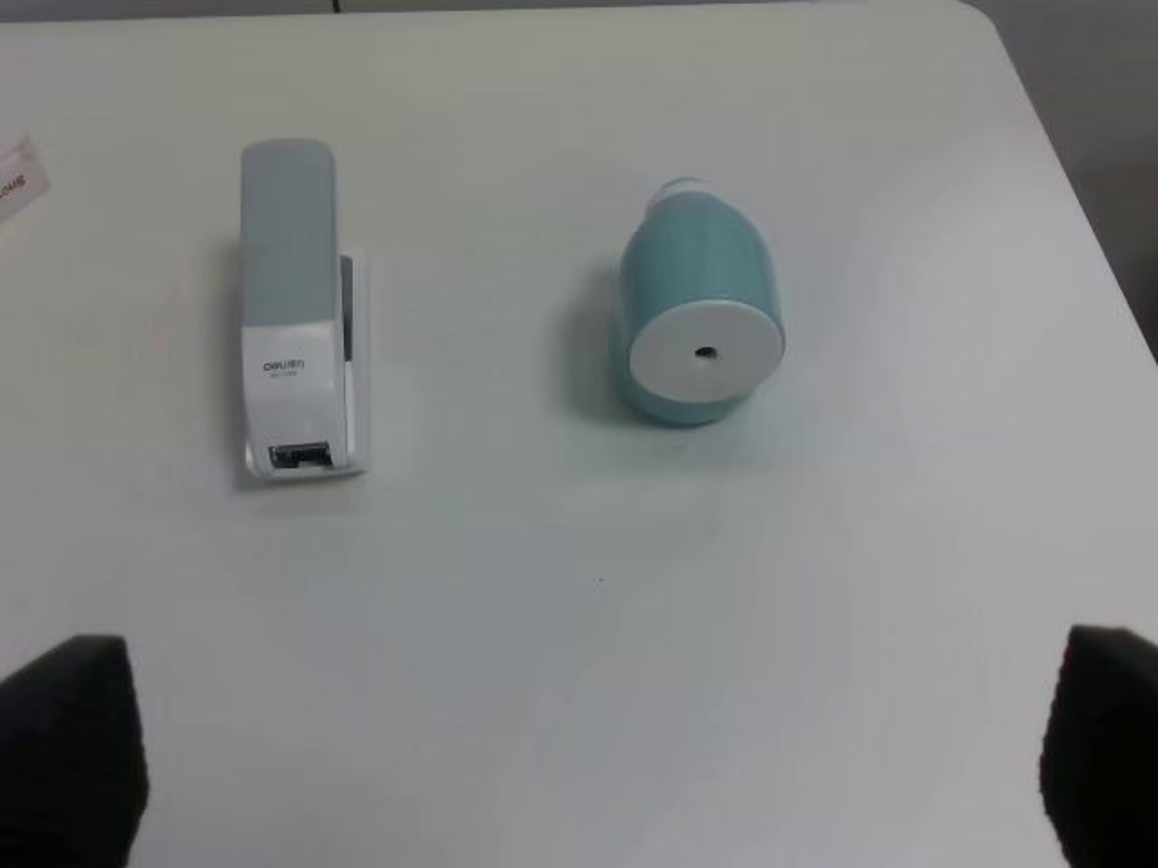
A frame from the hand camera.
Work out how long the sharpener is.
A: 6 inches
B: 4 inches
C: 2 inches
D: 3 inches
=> B
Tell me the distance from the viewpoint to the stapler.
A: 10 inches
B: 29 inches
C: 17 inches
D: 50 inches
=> C
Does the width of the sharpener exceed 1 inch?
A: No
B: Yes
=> B
